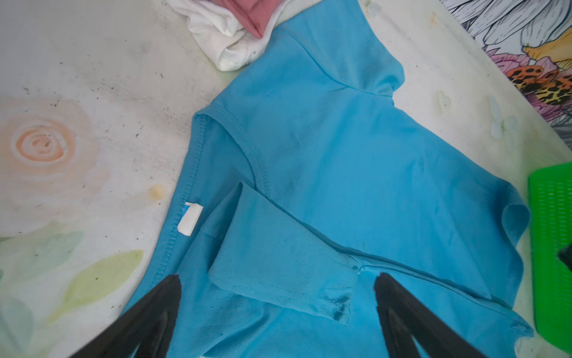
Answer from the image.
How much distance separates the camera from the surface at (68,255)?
14.6 centimetres
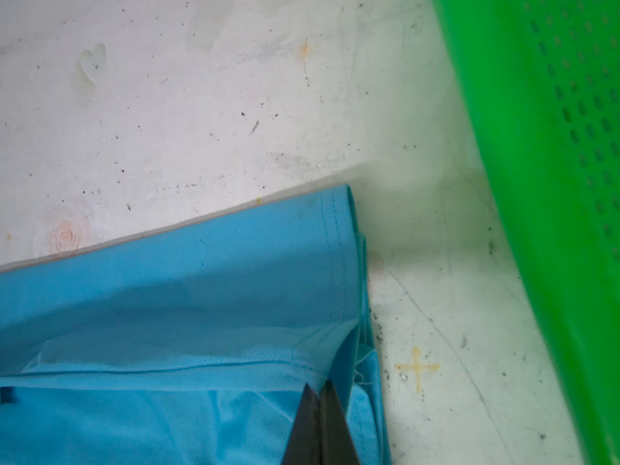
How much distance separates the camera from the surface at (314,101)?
18.3 centimetres
